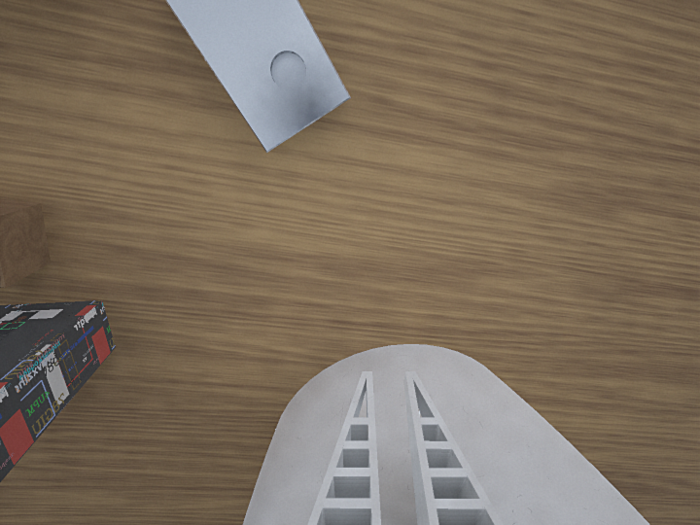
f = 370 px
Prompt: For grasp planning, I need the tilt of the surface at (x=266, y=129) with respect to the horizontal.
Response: 0°

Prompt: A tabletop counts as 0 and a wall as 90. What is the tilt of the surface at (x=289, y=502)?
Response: 84°

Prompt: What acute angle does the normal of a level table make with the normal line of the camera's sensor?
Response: 22°

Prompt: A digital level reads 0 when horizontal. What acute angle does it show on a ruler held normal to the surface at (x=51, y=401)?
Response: 0°

